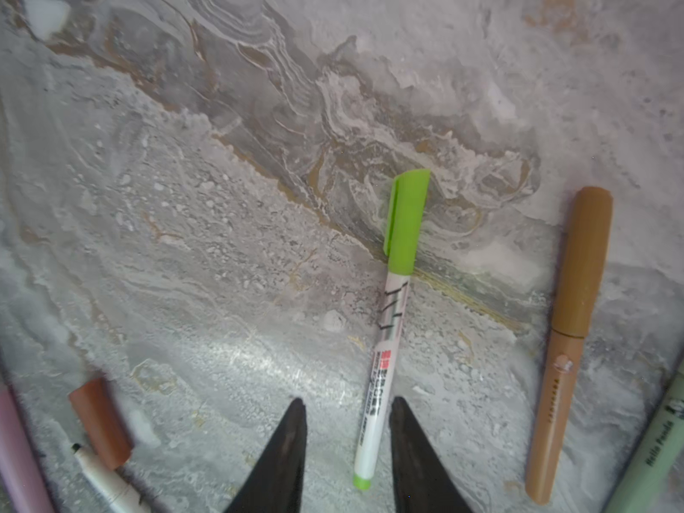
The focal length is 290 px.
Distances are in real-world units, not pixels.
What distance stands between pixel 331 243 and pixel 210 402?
97 mm

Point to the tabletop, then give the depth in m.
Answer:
(182, 275), 0.137 m

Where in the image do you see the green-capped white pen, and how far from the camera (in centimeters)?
[389,338], 13.6 centimeters

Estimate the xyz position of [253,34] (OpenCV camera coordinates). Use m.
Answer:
(-0.037, -0.088, 0.121)

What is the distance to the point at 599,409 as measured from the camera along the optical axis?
139 mm

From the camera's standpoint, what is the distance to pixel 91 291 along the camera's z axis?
140 mm

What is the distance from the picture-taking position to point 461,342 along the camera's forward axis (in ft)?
0.448

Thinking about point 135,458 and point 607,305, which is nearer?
point 607,305

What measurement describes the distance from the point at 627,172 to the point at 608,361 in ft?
0.267

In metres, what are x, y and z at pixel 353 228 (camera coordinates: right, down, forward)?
(0.006, -0.012, 0.131)

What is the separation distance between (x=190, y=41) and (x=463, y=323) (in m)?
0.168

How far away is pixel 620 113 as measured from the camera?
0.392ft

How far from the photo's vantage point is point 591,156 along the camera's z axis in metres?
0.122

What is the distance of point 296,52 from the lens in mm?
121

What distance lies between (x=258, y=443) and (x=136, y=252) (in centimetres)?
10.6

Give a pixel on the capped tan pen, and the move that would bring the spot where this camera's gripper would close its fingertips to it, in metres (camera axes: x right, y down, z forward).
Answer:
(567, 346), offset (0.096, -0.013, 0.028)

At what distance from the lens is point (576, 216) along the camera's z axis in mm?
120

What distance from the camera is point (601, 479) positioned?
144 mm

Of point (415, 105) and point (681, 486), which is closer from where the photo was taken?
point (415, 105)
